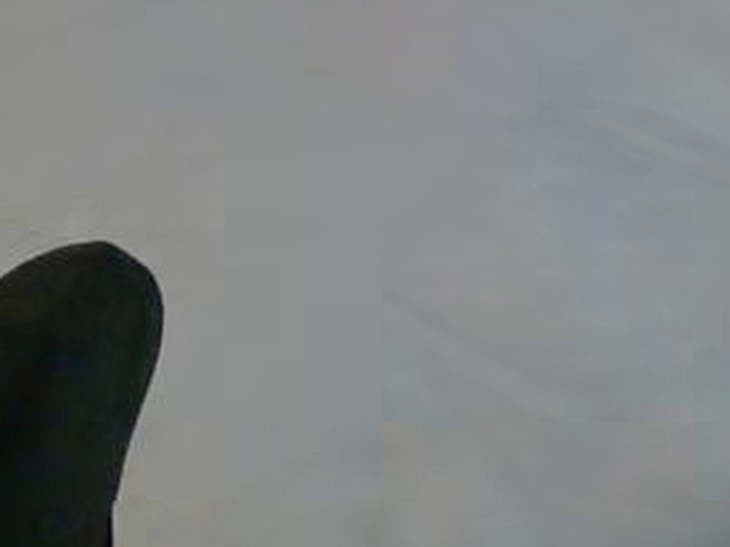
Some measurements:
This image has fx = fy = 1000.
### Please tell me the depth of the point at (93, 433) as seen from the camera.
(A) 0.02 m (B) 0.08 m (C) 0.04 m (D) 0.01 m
B

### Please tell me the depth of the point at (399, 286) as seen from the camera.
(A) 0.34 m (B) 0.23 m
A

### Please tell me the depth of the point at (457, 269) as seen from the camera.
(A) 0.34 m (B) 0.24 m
A

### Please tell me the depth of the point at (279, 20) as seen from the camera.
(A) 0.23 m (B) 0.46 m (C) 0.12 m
B

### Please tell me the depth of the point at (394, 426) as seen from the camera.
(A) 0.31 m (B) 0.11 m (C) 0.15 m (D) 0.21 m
A

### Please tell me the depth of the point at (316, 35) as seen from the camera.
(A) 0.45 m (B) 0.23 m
A

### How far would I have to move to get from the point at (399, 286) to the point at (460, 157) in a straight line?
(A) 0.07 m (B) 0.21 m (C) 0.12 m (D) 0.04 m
A

